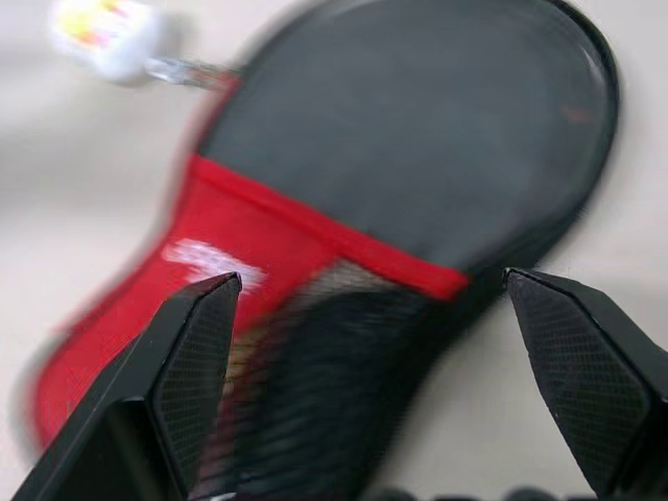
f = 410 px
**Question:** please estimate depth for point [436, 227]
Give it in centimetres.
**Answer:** Its depth is about 15.5cm.

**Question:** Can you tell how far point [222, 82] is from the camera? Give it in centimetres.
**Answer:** Looks like 22.7cm.

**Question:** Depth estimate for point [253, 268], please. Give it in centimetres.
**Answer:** Around 16.1cm.

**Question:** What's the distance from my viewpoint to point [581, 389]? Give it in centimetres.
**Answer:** About 7.2cm.

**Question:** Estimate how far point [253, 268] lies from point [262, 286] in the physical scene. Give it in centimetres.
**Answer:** approx 0.9cm

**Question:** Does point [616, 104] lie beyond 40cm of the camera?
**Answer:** no

